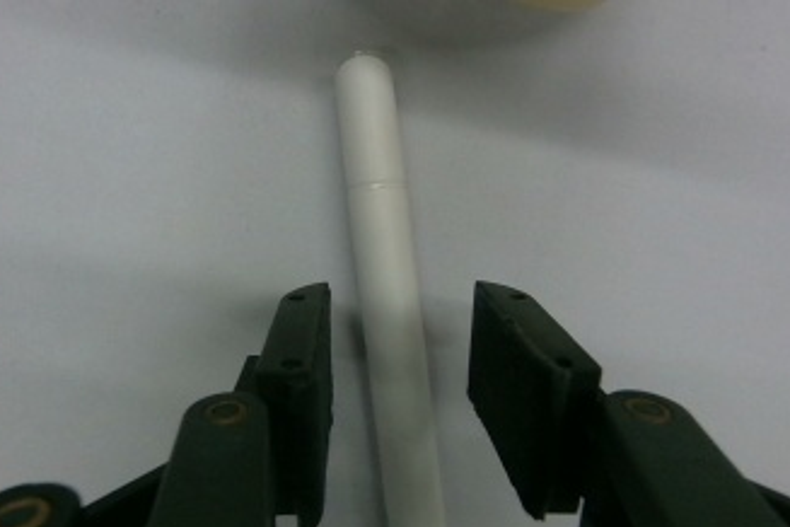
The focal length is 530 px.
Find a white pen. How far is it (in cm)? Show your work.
Pixel: (390, 315)
Edges: (360, 321), (422, 314)
Size in pixels = sqrt((422 - 360)^2 + (321 - 314)^2) = 62 px
Real size ≈ 1.4 cm
Depth = focal length * real size / size in pixels = 530 * 1.4 / 62 = 12.0 cm
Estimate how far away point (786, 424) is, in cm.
12.6
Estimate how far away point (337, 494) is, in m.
0.120
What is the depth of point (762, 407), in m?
0.125
